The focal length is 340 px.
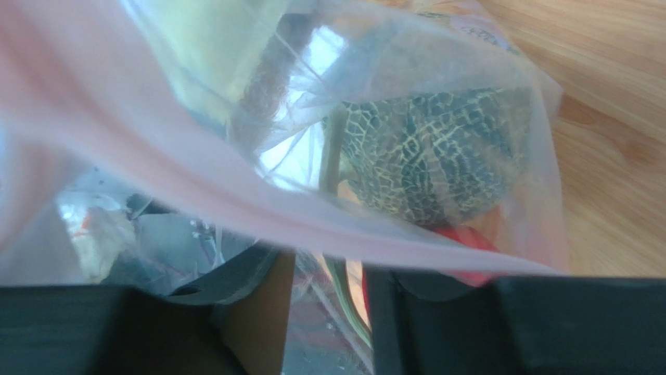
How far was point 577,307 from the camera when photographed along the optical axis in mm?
32

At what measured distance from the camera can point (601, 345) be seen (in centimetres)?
3.0

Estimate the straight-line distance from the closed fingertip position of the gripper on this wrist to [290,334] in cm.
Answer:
32.8

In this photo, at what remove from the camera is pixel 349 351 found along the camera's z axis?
1.186 feet

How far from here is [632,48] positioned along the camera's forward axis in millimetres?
206

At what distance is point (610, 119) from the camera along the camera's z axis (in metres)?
0.213

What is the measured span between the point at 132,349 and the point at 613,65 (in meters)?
0.285

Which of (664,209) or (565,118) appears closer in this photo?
(664,209)

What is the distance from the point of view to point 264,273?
86 mm

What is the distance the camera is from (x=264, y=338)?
0.084 meters

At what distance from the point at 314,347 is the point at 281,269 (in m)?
0.328

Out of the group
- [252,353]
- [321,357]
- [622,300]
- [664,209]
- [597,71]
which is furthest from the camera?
[321,357]

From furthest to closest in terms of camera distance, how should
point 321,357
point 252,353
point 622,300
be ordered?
1. point 321,357
2. point 252,353
3. point 622,300

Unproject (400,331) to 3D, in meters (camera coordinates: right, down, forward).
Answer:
(0.014, 0.029, 0.066)

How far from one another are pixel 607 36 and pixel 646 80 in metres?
0.037

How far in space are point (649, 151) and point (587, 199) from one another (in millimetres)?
42

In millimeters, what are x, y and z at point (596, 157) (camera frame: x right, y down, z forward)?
(175, -19, 217)

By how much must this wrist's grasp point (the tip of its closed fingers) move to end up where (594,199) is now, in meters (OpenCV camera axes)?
(0.175, -0.009, 0.068)

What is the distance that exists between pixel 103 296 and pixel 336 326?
373mm

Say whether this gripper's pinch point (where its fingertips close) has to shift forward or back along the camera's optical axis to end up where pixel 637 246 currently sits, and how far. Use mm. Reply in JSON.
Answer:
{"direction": "forward", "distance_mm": 54}

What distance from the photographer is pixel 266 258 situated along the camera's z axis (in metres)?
0.098

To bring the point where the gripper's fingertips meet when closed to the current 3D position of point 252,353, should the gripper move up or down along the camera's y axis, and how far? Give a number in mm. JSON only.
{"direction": "down", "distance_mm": 19}

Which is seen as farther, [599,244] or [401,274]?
[599,244]

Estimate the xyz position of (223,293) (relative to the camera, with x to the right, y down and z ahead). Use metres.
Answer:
(-0.022, 0.022, 0.070)

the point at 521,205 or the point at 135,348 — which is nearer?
the point at 135,348

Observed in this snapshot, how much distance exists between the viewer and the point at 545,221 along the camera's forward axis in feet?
0.764
